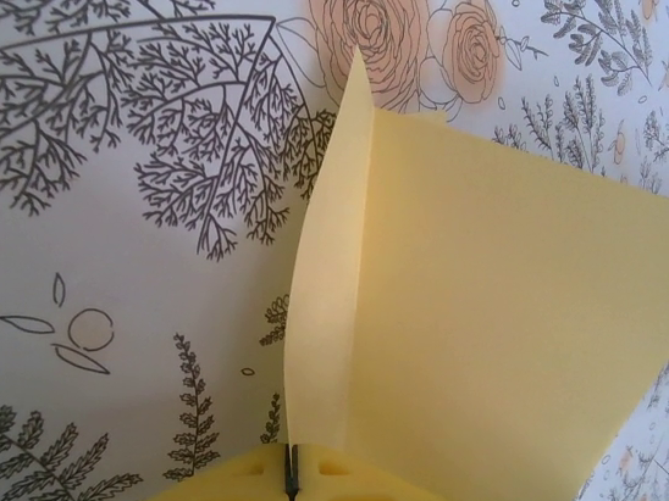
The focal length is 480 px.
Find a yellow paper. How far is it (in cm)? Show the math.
Pixel: (502, 341)
Edges: (301, 246), (636, 403)
Size in the image = √((636 - 301)² + (403 - 246)²) = 370 px
Real size ≈ 7.3 cm
Depth = focal length × real size / size in the image = 480 × 7.3 / 370 = 9.5 cm
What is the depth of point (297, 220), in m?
0.102
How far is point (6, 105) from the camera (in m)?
0.067
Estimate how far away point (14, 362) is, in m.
0.072
